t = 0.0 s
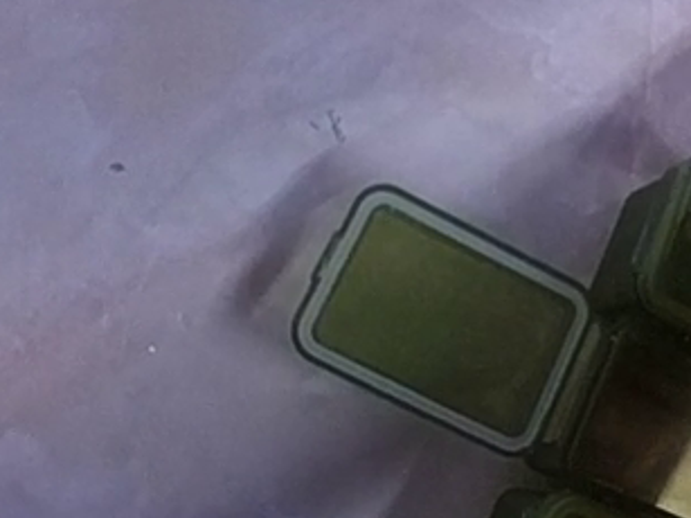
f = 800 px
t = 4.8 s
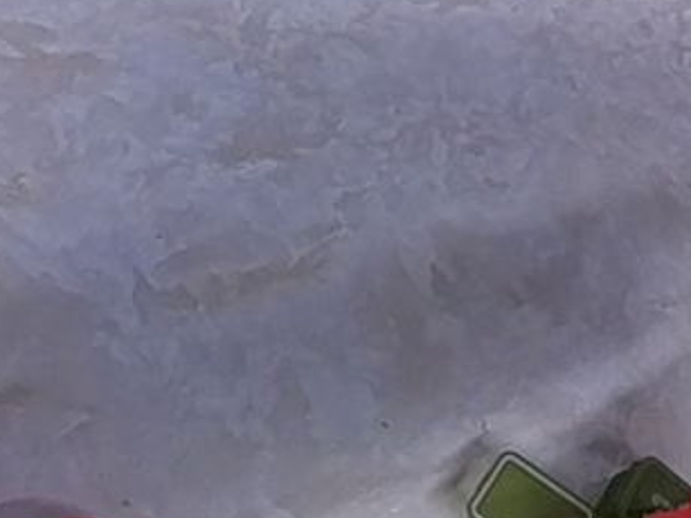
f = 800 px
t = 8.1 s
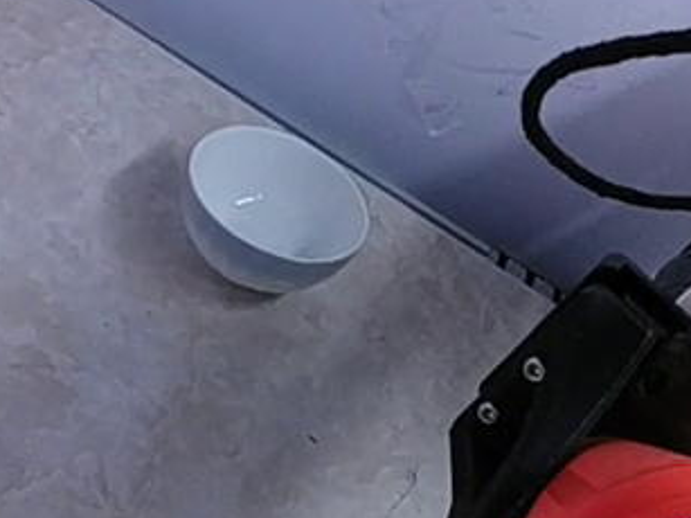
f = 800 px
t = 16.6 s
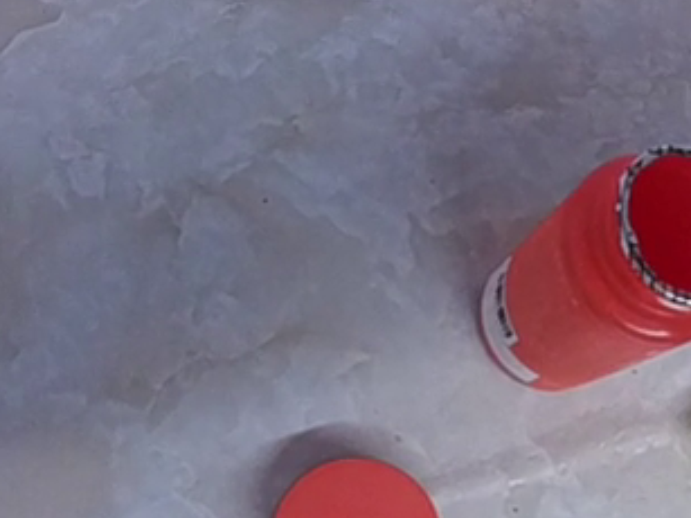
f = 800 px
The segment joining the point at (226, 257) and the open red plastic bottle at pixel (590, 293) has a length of 0.129m.
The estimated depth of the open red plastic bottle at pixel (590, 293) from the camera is 0.189m.
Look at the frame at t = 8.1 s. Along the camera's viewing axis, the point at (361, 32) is 0.678m out.
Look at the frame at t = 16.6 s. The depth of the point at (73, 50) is 0.284m.
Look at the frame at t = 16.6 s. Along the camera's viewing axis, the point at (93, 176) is 0.271m out.
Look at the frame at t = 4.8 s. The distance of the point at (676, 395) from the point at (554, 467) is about 0.071m.
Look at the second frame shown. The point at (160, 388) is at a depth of 0.251m.
